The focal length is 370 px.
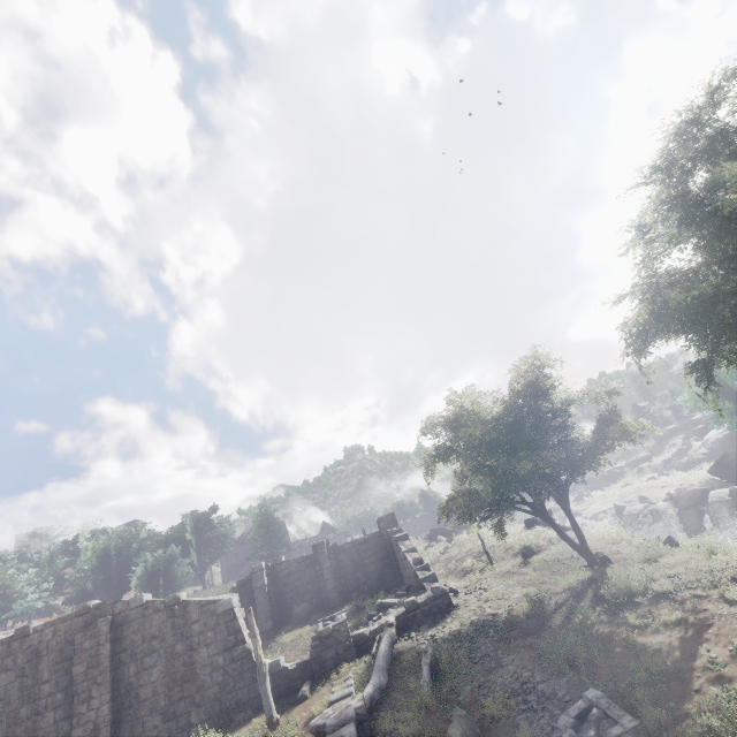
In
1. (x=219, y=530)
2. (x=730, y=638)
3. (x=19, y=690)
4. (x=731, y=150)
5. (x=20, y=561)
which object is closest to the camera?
(x=730, y=638)

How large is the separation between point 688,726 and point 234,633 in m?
15.4

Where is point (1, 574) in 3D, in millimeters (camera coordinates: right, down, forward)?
(-55893, 31325, 56156)

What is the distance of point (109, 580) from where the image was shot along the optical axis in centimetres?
4781

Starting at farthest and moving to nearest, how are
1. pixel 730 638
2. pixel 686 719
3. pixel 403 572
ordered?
pixel 403 572
pixel 730 638
pixel 686 719

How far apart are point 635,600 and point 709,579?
2.17 m

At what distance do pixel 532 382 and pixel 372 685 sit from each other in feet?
39.8

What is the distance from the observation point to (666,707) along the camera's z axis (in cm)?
745

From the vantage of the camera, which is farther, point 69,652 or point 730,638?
point 69,652

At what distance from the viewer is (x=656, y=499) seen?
157ft

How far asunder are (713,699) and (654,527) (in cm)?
4312

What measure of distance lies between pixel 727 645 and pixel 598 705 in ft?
10.9

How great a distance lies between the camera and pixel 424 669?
1206 cm

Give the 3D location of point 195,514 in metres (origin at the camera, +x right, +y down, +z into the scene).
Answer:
(-26.66, 22.41, 56.69)

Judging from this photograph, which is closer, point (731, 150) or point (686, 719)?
point (686, 719)

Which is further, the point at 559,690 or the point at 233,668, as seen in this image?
the point at 233,668

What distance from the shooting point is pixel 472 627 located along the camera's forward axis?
14258 millimetres

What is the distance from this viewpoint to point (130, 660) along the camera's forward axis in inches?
594

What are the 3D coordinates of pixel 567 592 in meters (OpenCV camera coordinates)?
(7.56, 8.52, 14.02)

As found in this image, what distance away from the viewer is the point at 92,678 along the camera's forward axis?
1444 cm

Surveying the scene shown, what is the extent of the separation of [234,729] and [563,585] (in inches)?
536

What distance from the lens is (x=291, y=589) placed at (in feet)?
80.6

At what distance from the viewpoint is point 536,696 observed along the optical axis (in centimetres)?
918
